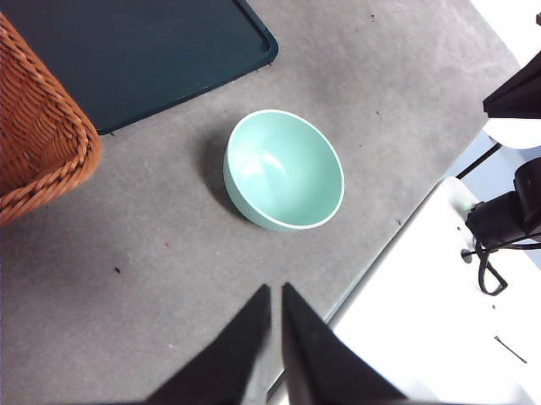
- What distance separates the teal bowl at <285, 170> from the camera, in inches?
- Roughly 16.2 inches.
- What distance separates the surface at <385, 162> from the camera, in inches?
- Roughly 19.7 inches.
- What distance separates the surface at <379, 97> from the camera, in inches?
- Roughly 21.6 inches.
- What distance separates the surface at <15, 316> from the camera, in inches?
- Roughly 10.3 inches.
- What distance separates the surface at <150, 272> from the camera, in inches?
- Roughly 12.3 inches.
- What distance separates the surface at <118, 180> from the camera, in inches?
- Roughly 13.0 inches.
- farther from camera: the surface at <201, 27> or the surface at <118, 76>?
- The more distant is the surface at <201, 27>.
